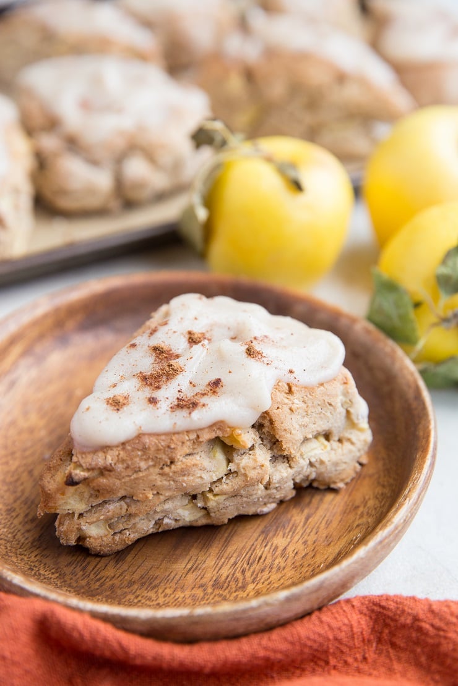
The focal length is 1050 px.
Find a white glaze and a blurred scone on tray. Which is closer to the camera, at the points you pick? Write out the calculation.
White glaze: at (205, 368), depth ~ 32.8 cm
Blurred scone on tray: at (302, 84), depth ~ 52.3 cm
Compare the depths: 32.8 < 52.3
Closer to the camera: white glaze
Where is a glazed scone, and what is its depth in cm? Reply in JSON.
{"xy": [206, 425], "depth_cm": 31.3}
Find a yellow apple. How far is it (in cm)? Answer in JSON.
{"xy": [278, 213], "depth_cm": 41.8}
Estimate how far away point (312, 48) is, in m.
0.517
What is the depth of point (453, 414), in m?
0.389
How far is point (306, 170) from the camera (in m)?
0.425
